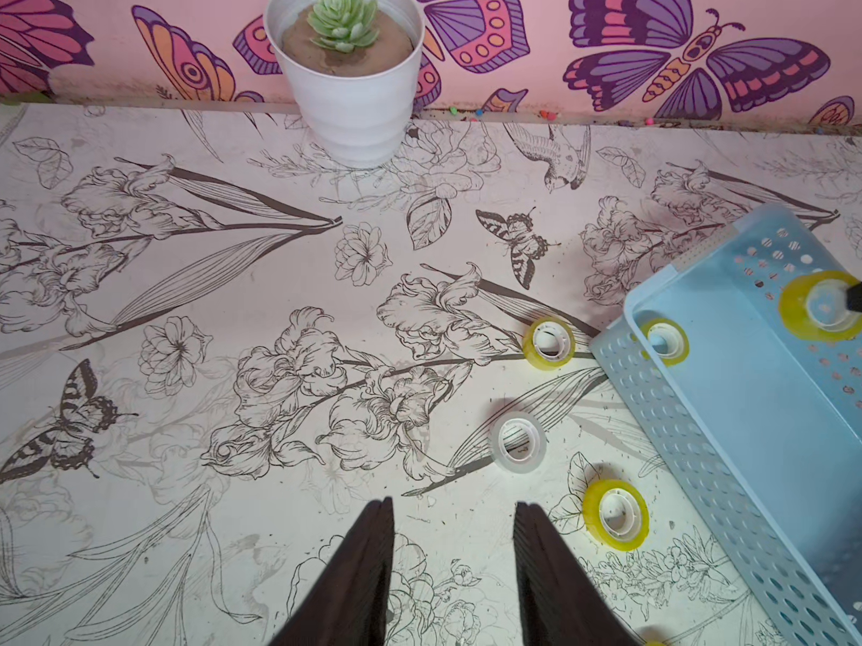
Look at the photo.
1. how far in front of the tool tip is the succulent at (349,32), along the approach
Round it.
About 30 centimeters along the axis.
2. How far should the fingers shift up or down, in the wrist frame, to be in line with the white ribbed pot at (356,111)? Round it.
The white ribbed pot at (356,111) is 9 centimeters up.
3. The succulent at (349,32): lateral and vertical shift needed to align the TCP? Round it.
Move 9 centimeters to the left and 15 centimeters up.
